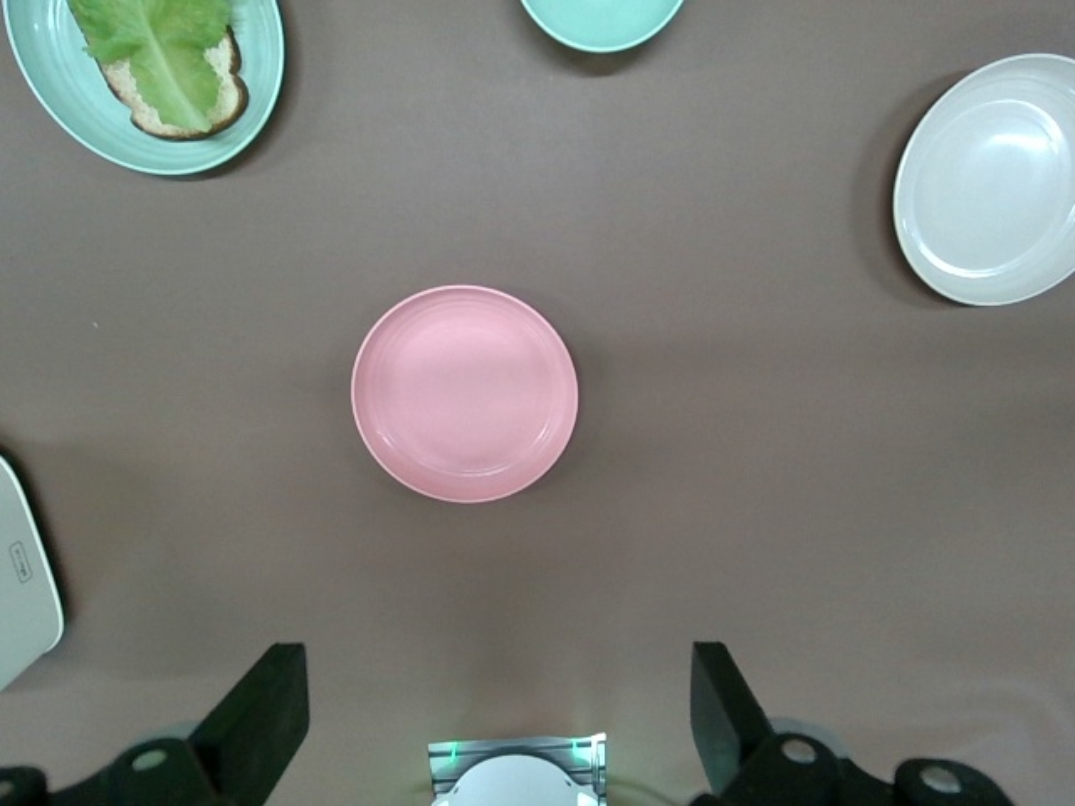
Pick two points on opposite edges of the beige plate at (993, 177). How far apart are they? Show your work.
True span ≈ 18.9 cm
Edge pixels: (983, 68), (983, 306)
Span in the image = 306 - 68 = 238 px
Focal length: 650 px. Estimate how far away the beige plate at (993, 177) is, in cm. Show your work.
Depth = focal length × true span / span in the image = 650 × 18.9 / 238 = 51.6 cm
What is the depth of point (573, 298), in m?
0.572
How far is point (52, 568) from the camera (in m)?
0.632
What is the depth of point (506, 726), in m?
0.701
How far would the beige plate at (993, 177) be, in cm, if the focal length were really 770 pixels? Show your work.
Depth = focal length × true span / span in the image = 770 × 18.9 / 238 = 61.1 cm
